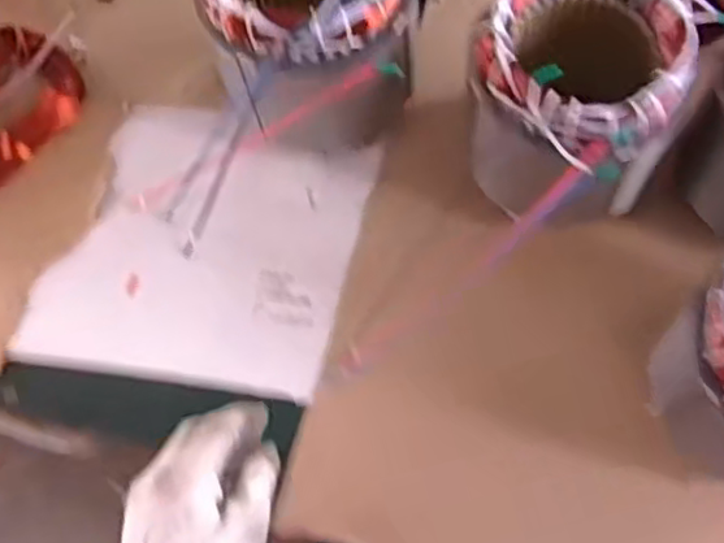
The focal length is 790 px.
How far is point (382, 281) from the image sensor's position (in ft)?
2.045

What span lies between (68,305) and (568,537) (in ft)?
1.409

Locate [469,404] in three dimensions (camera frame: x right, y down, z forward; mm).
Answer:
(86, 106, 611)

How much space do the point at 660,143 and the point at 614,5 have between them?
101 mm

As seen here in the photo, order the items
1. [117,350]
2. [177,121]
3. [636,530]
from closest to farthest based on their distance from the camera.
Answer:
[636,530]
[117,350]
[177,121]

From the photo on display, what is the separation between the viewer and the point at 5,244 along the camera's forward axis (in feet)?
2.297

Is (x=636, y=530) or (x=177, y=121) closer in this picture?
(x=636, y=530)

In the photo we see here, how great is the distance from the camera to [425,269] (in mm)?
622

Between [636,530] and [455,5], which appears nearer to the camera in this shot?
[636,530]

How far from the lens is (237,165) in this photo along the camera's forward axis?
68.9 centimetres

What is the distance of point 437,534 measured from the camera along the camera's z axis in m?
0.581

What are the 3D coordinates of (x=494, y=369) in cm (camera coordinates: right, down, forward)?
(10.6, 7.8, 61.3)

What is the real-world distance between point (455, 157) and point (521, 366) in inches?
6.88

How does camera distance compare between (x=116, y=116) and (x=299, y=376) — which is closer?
(x=299, y=376)

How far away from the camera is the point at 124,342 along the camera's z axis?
0.638 meters

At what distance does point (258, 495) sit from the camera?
412mm

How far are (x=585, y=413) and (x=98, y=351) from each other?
0.382 m

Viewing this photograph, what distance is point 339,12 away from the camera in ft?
1.745

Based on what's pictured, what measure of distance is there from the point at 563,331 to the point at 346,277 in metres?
0.178

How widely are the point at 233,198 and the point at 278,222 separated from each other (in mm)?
45

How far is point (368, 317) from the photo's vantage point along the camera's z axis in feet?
2.020

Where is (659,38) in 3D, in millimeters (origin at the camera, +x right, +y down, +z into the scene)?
(205, -159, 536)

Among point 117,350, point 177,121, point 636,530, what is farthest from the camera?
point 177,121
